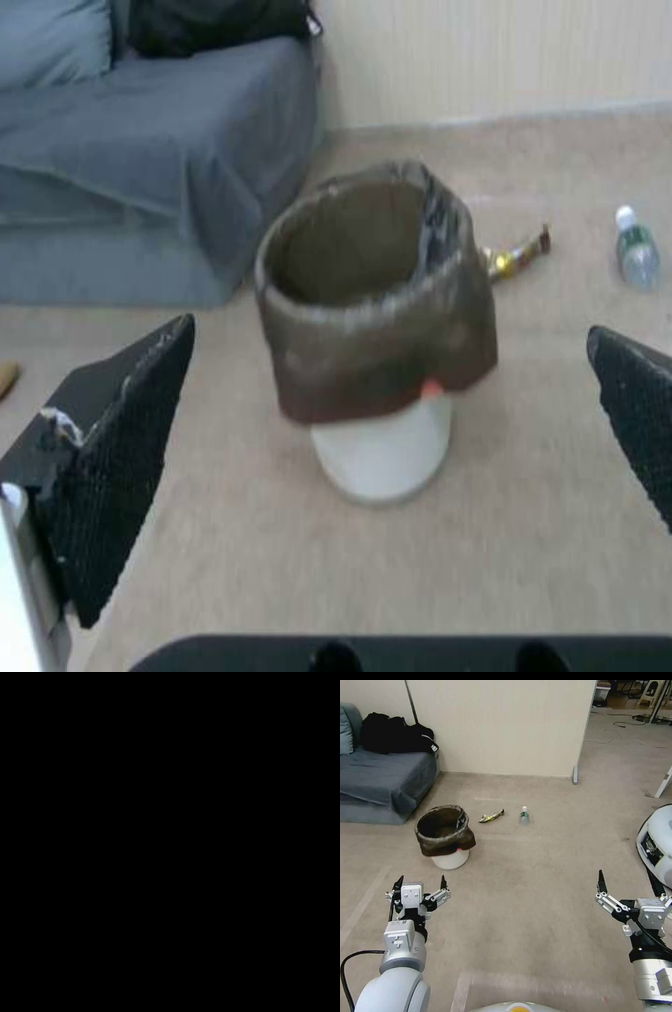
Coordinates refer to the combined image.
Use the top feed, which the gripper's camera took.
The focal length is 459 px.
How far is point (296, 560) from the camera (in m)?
0.593
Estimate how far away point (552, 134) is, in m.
1.184
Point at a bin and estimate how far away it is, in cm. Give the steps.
Pixel: (378, 355)
Opposite edges: (272, 357), (493, 310)
Size in the image = √((493 − 272)² + (357 − 310)²) = 226 px
Real size ≈ 25.1 cm
Depth = focal length × real size / size in the image = 459 × 25.1 / 226 = 51.0 cm
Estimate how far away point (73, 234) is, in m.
1.013
